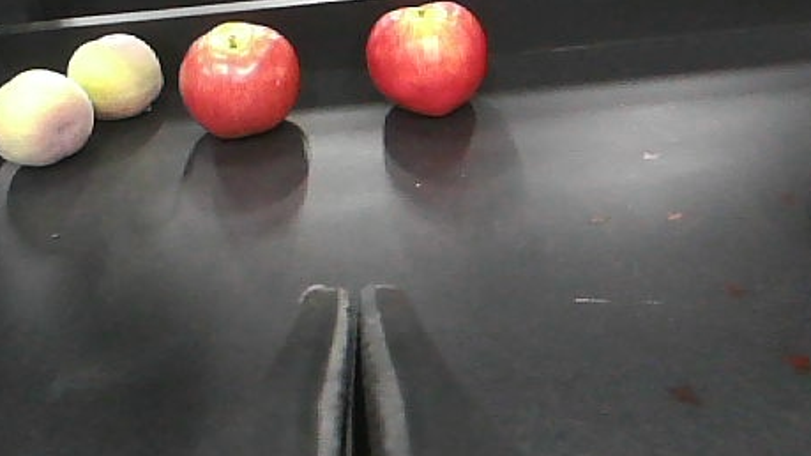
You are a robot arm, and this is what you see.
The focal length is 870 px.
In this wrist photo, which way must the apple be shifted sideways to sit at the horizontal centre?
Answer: Right
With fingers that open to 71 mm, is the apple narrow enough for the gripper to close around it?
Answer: No
